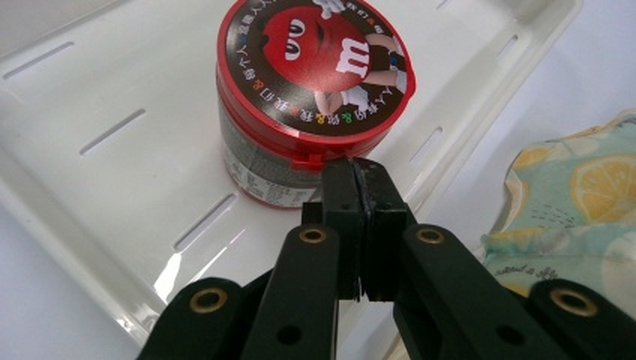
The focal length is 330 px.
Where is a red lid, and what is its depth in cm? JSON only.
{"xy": [317, 78], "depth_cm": 11.1}
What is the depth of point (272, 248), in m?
0.155
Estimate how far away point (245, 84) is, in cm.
10.4
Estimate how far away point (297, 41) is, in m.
0.114
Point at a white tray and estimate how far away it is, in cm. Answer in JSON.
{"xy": [120, 192], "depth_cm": 15.0}
